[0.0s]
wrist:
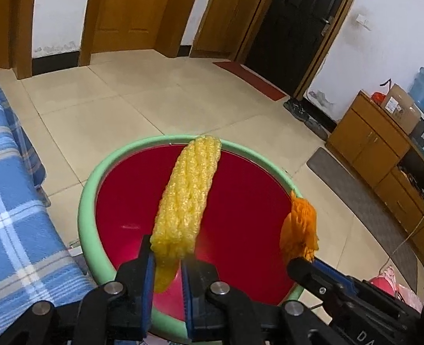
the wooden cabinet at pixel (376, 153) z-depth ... 1.59 m
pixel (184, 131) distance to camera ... 1.25 m
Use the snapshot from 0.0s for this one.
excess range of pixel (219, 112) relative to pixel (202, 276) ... 1.47 m
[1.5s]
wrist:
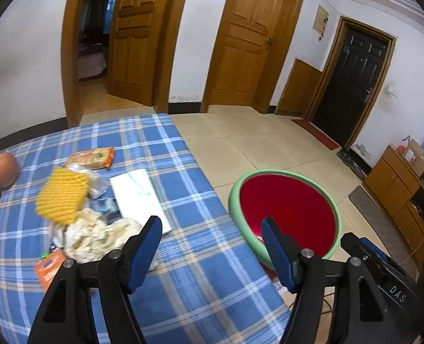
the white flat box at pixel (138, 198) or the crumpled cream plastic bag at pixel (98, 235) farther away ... The white flat box
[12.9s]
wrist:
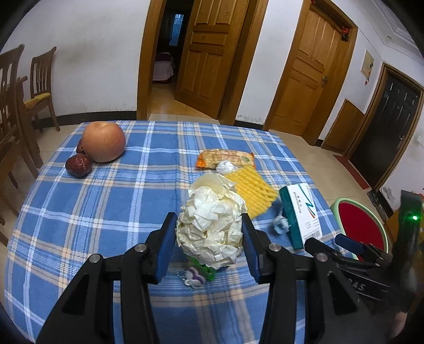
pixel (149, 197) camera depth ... 0.20 m
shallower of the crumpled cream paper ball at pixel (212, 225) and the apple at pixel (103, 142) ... The crumpled cream paper ball
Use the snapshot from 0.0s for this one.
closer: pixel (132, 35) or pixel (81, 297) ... Pixel (81, 297)
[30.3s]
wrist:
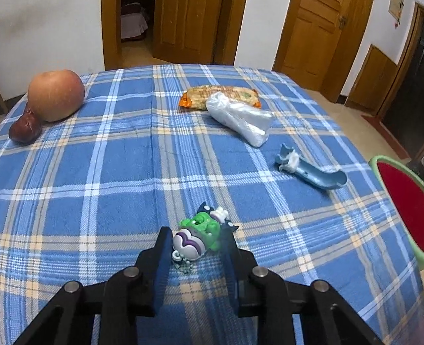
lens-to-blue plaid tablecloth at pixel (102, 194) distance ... 0.14 m
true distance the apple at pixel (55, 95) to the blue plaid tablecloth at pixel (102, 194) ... 0.14 m
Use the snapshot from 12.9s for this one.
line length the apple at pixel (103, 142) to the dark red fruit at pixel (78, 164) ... 0.05 m
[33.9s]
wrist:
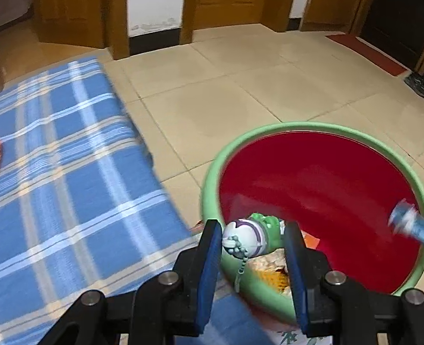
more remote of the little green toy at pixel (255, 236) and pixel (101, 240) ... Pixel (101, 240)
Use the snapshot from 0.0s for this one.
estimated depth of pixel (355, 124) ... 1.66 m
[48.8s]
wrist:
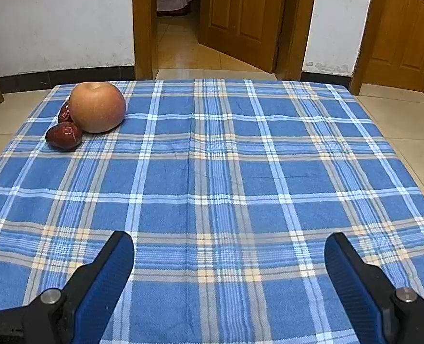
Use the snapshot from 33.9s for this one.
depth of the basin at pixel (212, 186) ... 0.23 m
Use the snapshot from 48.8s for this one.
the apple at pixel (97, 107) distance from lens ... 0.34 m
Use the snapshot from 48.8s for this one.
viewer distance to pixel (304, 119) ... 0.41 m
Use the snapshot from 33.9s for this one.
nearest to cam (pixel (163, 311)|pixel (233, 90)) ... Pixel (163, 311)
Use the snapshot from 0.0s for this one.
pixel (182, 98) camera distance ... 1.51 m
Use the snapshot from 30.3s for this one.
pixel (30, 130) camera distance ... 0.15 m
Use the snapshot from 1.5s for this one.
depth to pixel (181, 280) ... 0.17 m
